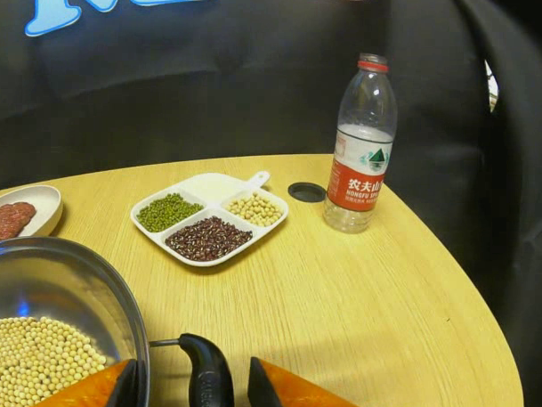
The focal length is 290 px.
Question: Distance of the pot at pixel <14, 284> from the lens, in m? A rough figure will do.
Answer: approximately 0.17 meters

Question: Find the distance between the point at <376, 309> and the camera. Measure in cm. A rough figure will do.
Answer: approximately 23 centimeters

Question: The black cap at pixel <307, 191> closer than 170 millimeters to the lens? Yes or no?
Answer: no

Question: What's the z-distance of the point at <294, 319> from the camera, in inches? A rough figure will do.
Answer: approximately 9 inches

